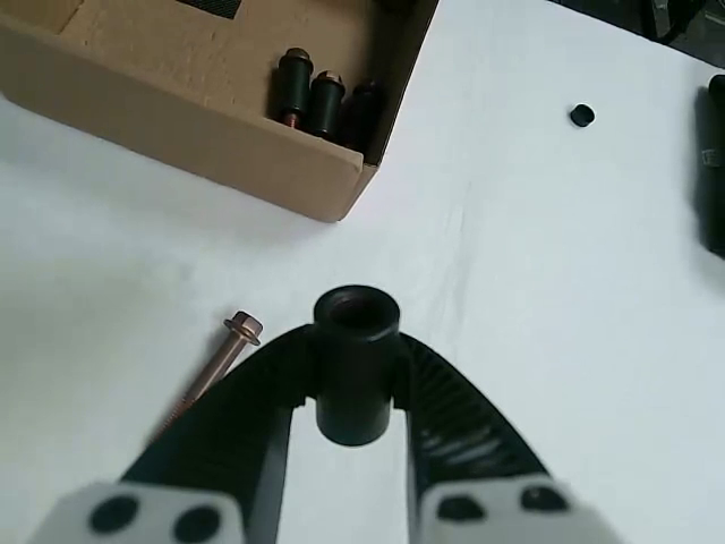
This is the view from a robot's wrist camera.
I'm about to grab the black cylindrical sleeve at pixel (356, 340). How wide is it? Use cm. Approximately 1.9 centimetres
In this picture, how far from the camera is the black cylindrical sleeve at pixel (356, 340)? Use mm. Approximately 113 millimetres
